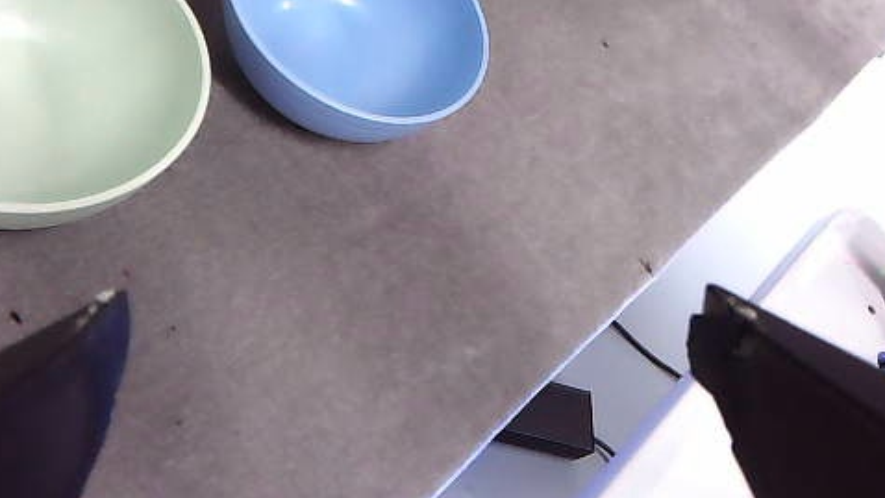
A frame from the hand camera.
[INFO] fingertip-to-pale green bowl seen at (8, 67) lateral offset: Left 17 cm
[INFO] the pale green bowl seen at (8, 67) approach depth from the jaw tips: 23 cm
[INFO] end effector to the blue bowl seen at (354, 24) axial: 34 cm
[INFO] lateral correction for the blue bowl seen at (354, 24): Left
